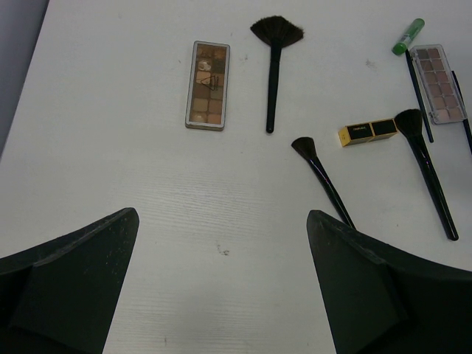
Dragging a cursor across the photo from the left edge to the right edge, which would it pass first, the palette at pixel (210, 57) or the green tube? the palette
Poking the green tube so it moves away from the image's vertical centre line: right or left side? left
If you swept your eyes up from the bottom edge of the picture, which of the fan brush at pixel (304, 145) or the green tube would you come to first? the fan brush
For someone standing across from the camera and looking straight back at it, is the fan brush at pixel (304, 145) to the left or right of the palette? left
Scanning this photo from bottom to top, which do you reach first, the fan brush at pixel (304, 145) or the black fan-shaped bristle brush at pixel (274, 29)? the fan brush
